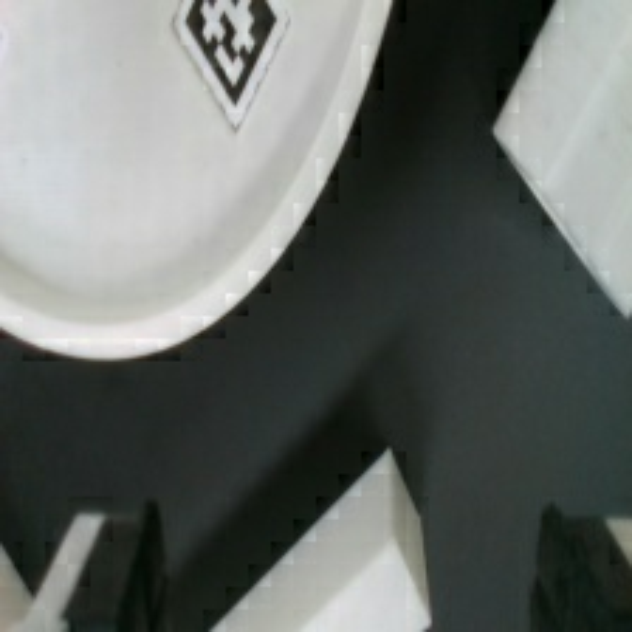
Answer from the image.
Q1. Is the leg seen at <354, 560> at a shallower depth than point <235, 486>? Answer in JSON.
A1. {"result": true}

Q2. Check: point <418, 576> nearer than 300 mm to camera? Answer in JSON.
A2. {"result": true}

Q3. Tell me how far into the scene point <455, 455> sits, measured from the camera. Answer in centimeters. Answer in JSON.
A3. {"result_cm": 16.0}

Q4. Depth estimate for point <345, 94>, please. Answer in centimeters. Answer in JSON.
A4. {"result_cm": 13.3}

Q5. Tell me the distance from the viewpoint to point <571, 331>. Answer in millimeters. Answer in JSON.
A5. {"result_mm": 147}

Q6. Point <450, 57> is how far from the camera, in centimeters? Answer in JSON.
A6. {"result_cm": 13.3}

